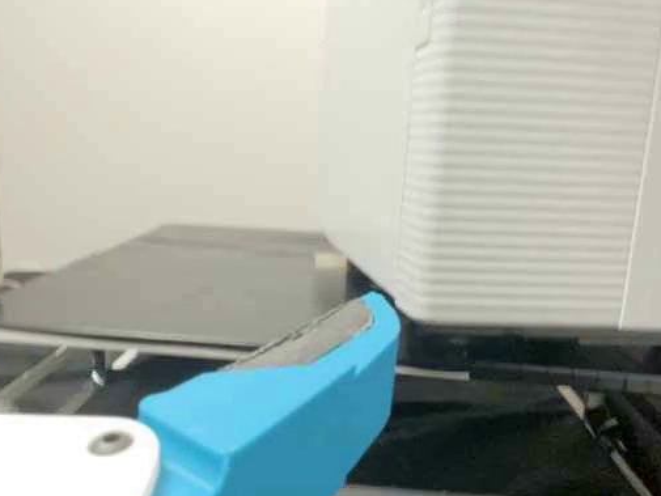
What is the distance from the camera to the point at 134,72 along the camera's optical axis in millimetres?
1156

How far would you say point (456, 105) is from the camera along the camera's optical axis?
13.25 inches

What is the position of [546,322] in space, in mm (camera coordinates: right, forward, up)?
(131, 371, -45)

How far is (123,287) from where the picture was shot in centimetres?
57.0

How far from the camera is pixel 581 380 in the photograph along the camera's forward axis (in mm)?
415

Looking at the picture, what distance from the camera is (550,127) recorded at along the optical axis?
1.132ft

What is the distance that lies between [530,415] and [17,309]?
587mm

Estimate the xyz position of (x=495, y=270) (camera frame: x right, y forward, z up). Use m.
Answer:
(0.098, 0.360, -0.013)

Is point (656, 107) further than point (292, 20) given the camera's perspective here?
No

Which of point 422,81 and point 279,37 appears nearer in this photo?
point 422,81

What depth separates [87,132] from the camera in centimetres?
118.7

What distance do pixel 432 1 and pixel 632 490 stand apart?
492 mm

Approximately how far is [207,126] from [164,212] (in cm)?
20.2

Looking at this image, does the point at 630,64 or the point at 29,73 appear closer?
the point at 630,64

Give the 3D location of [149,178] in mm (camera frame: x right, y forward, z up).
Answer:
(-373, 1198, 143)

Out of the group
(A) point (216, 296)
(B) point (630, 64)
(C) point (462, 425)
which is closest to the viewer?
(B) point (630, 64)

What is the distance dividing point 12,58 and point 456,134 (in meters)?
1.132

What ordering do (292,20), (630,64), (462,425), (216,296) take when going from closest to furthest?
(630,64)
(216,296)
(462,425)
(292,20)

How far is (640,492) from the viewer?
561 mm

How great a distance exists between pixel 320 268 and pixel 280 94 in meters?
0.557

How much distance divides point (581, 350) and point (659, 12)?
0.776 feet

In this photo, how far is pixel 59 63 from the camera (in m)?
1.158

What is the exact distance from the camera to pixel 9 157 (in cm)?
120.4
